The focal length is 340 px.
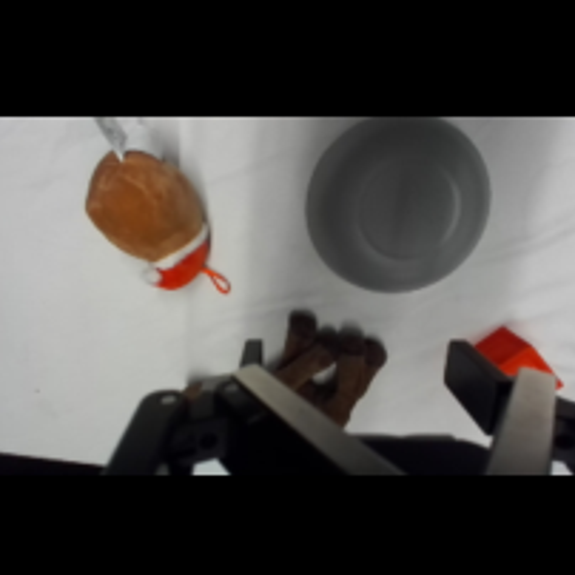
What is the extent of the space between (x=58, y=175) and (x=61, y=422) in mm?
312

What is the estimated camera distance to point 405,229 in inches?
11.89

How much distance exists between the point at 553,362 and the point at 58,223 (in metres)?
0.57

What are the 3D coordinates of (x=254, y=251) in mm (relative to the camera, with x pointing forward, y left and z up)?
(374, 35, 38)

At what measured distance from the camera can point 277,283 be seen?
381 millimetres

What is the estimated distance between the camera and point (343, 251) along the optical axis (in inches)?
12.57

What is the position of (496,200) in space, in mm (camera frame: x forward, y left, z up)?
(348, -209, 87)

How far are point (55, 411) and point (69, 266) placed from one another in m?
0.20

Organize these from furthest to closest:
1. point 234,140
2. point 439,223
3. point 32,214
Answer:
point 32,214 → point 234,140 → point 439,223

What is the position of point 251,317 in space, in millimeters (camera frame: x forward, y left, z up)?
(392, 41, -34)

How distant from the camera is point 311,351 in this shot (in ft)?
1.22

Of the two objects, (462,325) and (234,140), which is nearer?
(234,140)

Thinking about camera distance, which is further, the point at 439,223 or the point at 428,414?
the point at 428,414

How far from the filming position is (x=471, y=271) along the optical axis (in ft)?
1.20

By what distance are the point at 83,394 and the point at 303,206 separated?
35.9 cm

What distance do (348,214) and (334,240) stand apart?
27mm

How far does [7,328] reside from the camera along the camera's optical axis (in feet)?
1.36

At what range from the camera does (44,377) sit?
0.43 meters

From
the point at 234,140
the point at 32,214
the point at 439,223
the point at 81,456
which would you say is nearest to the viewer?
the point at 439,223

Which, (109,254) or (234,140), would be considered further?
(109,254)

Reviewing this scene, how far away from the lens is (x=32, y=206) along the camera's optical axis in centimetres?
37.8

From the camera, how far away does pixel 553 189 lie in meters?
0.34

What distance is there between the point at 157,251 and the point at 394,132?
23.3 centimetres
